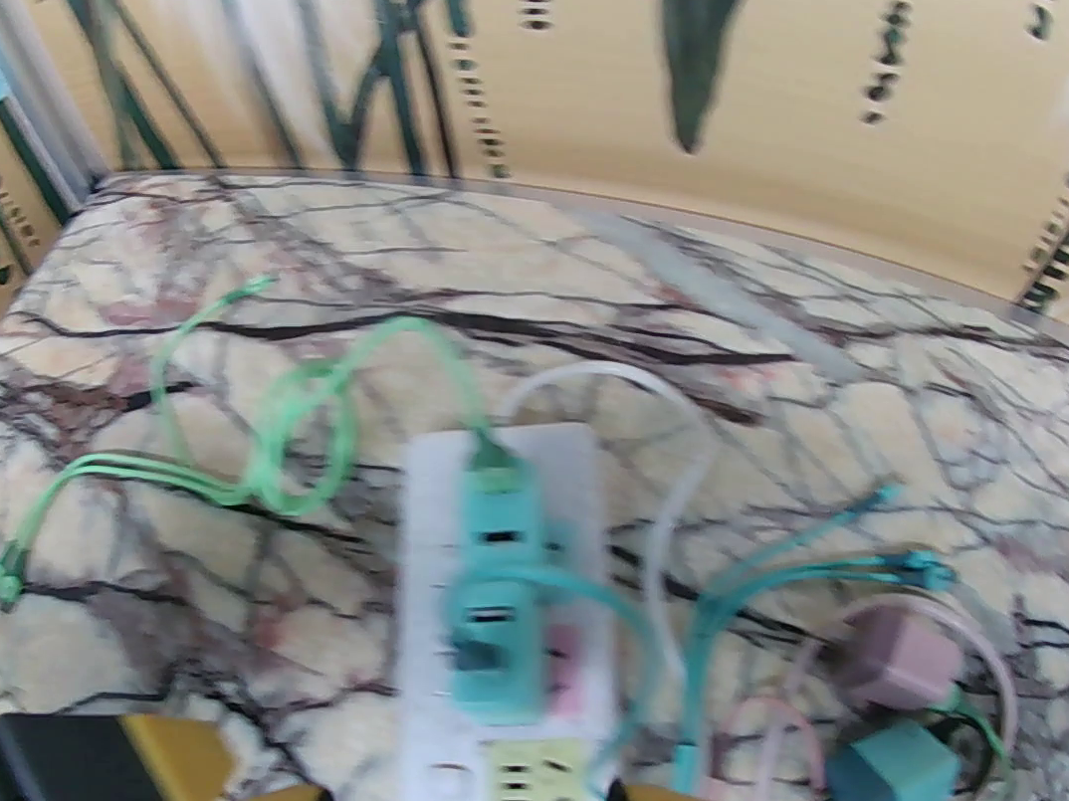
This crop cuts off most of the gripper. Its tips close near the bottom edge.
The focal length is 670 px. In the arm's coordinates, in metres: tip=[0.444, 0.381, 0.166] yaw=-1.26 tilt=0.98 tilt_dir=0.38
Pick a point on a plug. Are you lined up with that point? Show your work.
Plug: at (896, 775)
Spot straight below the gripper: (527, 765)
Gap right in the picture ~ 0.133 m
Gap up in the picture ~ -0.023 m
Picture right, in the arm's axes = (cos(yaw), sin(yaw)) = (cos(-1.26), sin(-1.26)) = (0.306, -0.952)
Picture up, in the arm's axes = (-sin(yaw), cos(yaw)) = (0.952, 0.306)
Move = gap right * picture right + gap up * picture up = 0.133 * (0.306, -0.952) + (-0.023) * (0.952, 0.306) = (0.019, -0.134) m
Goal = tip + move = (0.444, 0.381) + (0.019, -0.134) = (0.463, 0.247) m
Length of the move = sqrt(0.019**2 + (-0.134)**2) = 0.135 m
Lined up (within 0.02 m)? 0.135 >= 0.02, so no
